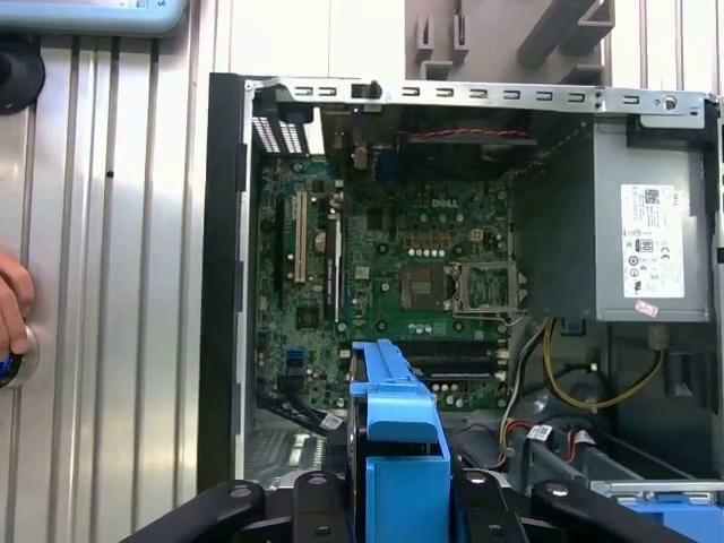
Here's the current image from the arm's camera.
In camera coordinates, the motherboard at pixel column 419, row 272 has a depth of 43.9 centimeters.
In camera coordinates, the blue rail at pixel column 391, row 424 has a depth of 11.5 centimeters.
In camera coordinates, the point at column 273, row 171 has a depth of 43.9 centimeters.
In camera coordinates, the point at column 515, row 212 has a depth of 44.6 centimeters.
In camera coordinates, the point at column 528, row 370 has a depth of 44.8 centimeters.
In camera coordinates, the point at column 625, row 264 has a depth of 30.2 centimeters.
